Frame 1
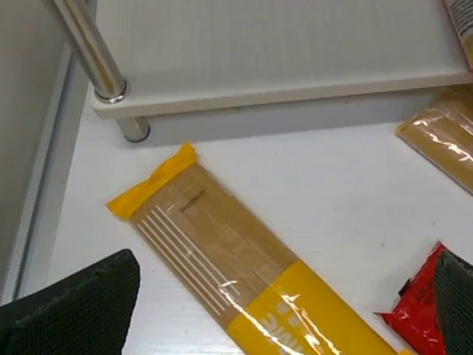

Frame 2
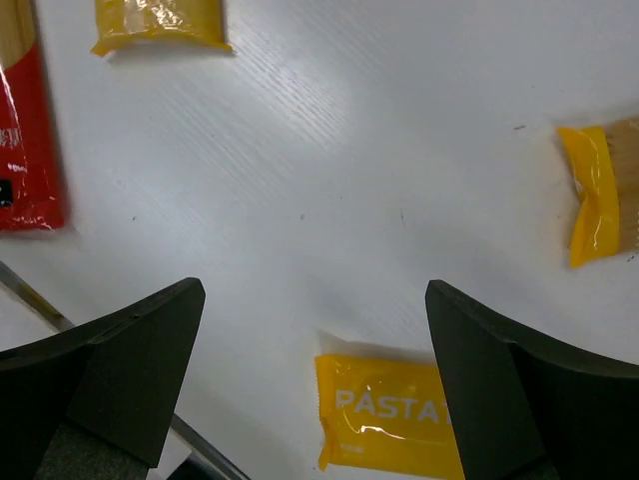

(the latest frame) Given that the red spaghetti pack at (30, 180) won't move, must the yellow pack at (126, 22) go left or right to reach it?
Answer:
left
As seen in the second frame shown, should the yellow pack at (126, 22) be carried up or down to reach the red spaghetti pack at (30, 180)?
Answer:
down
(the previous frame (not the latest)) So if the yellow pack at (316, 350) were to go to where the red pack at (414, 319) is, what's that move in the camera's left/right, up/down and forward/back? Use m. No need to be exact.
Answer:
right by 0.08 m / up by 0.02 m / forward by 0.01 m
